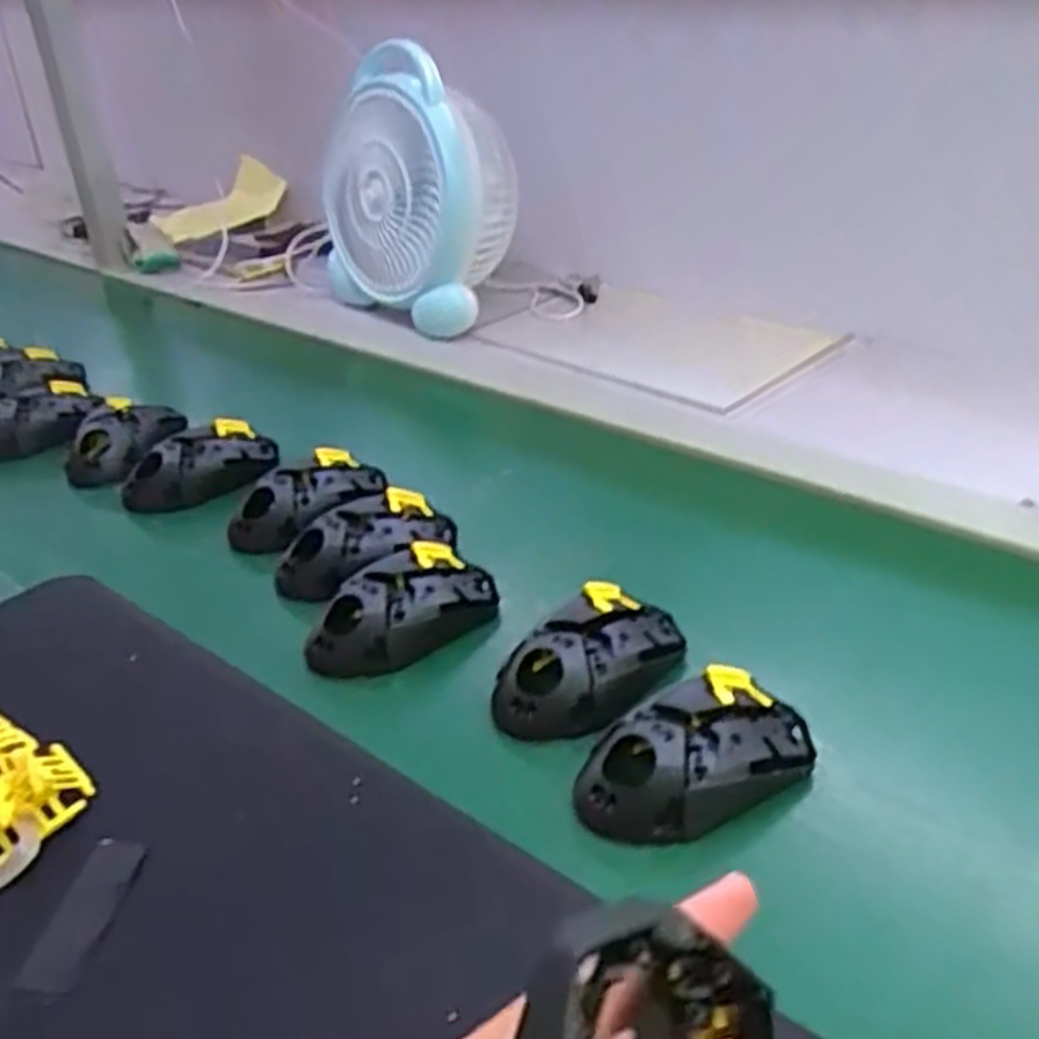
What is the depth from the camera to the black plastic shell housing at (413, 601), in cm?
57.7
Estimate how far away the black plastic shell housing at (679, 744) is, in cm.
46.5
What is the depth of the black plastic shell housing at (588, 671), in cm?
52.9
